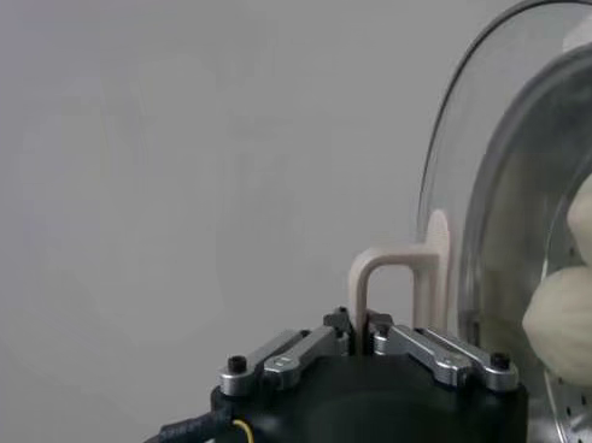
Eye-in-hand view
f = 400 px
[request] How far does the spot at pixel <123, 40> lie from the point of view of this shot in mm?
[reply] Estimated at 549 mm.
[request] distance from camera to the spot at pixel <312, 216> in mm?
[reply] The depth is 521 mm.
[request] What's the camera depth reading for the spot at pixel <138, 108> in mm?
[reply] It's 549 mm away.
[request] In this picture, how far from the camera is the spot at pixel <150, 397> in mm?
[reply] Close to 556 mm.
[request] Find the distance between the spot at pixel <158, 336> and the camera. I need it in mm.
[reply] The depth is 554 mm.
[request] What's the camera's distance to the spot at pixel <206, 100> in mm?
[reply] Roughly 536 mm from the viewpoint.
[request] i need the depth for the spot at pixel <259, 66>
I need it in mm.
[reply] Approximately 526 mm.
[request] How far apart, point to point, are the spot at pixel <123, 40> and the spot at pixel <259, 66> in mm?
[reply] Somewhere around 186 mm.
